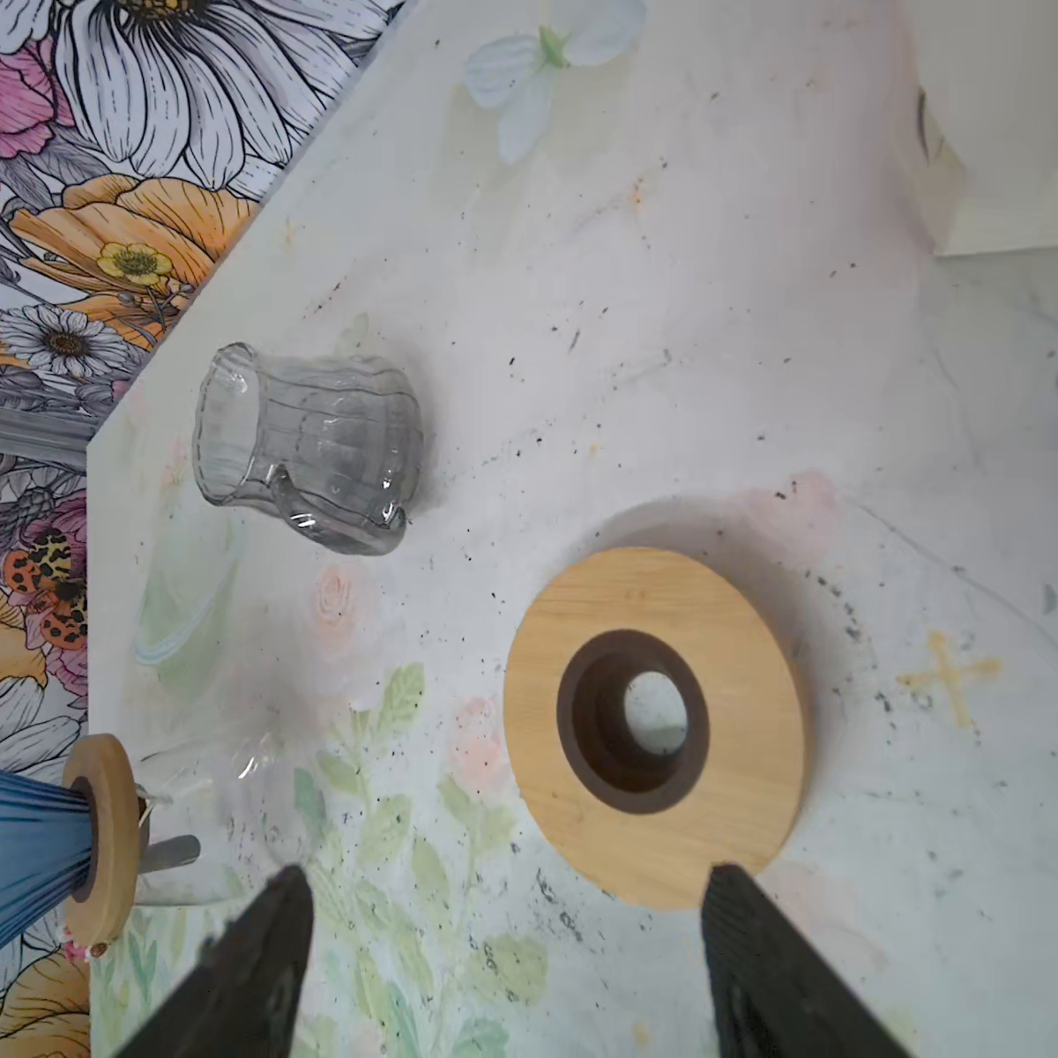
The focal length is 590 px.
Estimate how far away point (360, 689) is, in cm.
36.6
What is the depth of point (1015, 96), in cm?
14.1
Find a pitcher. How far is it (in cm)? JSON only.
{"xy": [309, 438], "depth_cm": 28.8}
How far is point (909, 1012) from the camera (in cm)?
17.8
